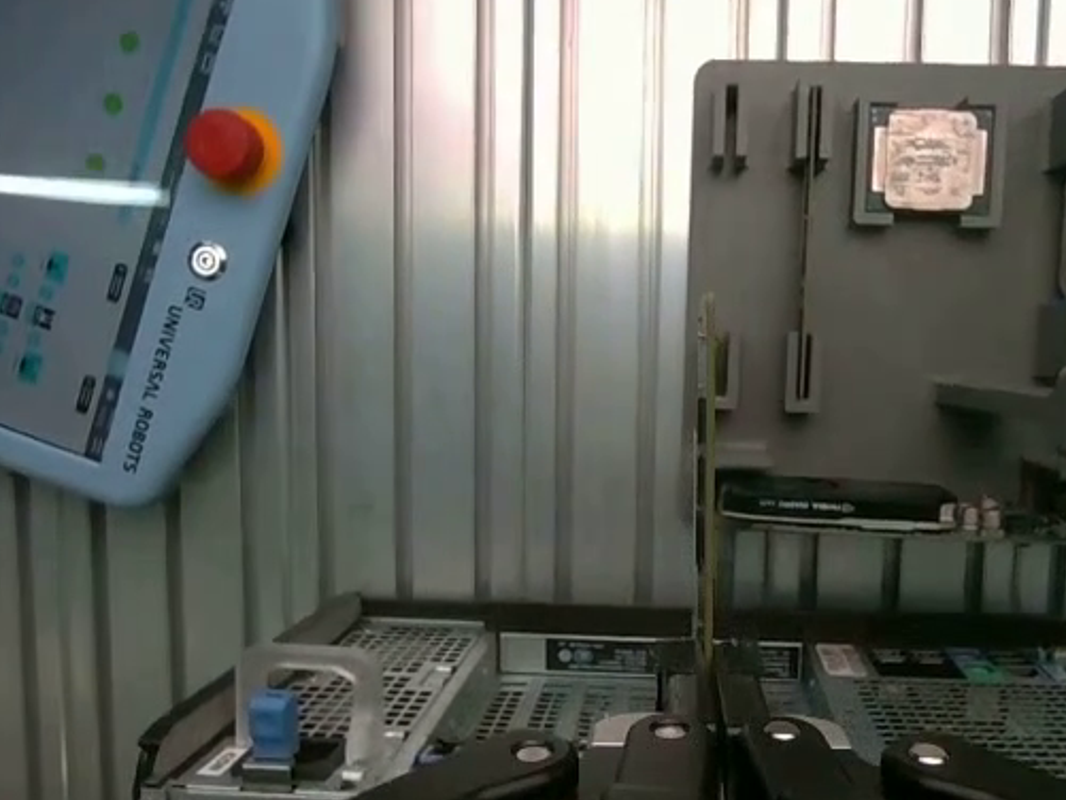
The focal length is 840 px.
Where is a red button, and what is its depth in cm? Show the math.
Pixel: (224, 143)
Edges: (201, 171), (250, 121)
Size in the image = √((250 − 201)² + (171 − 121)²) = 70 px
Real size ≈ 2.9 cm
Distance = focal length × real size / size in the image = 840 × 2.9 / 70 = 34.8 cm
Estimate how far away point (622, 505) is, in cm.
40.5
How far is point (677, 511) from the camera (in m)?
0.403
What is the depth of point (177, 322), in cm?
37.2
